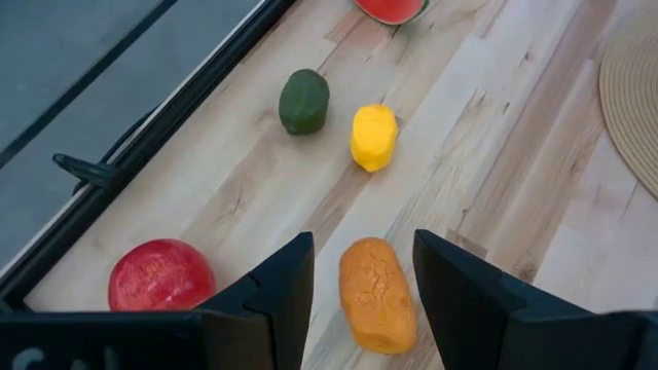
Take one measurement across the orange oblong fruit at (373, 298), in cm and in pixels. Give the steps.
Real span ≈ 5.4 cm
Edges: (343, 310), (408, 286)
Span in the image = √((408 - 343)² + (310 - 286)²) = 69 px
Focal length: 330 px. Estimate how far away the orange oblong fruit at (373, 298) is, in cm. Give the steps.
Distance from the camera = focal length · real span / span in the image = 330 · 5.4 / 69 = 25.8 cm
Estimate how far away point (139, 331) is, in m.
0.036
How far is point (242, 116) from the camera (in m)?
0.393
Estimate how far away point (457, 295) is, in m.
0.076
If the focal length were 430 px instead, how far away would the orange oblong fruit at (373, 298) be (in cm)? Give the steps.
Distance from the camera = focal length · real span / span in the image = 430 · 5.4 / 69 = 33.7 cm
